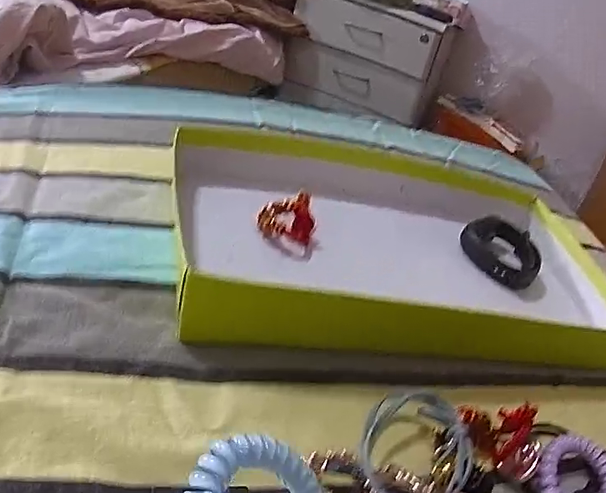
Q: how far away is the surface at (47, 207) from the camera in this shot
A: about 25 cm
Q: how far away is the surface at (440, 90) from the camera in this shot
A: about 165 cm
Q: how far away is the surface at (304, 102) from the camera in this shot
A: about 144 cm
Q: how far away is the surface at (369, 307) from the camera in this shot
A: about 20 cm
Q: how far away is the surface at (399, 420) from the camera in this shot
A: about 20 cm
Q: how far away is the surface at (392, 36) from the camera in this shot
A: about 126 cm
